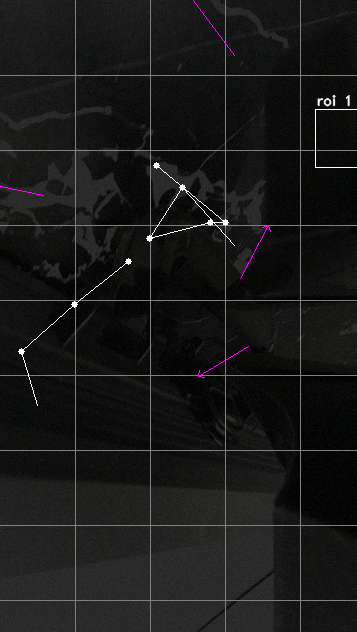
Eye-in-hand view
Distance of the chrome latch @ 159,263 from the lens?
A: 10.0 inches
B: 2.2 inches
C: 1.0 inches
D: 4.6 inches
D
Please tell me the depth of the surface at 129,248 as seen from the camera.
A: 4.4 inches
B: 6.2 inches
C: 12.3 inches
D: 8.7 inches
A
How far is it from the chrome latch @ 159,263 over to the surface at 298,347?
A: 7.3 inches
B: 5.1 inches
A
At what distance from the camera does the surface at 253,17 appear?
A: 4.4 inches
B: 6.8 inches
A
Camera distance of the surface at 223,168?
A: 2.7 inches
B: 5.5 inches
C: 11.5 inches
B
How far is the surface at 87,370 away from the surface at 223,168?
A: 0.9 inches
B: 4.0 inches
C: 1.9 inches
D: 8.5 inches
B
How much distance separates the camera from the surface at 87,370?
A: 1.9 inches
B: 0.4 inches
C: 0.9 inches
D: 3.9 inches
D
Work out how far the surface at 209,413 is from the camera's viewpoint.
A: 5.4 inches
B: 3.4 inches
A
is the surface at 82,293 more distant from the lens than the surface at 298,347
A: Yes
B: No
B
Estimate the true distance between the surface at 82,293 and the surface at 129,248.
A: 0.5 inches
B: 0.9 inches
B
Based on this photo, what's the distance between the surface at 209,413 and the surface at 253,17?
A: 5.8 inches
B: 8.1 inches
A
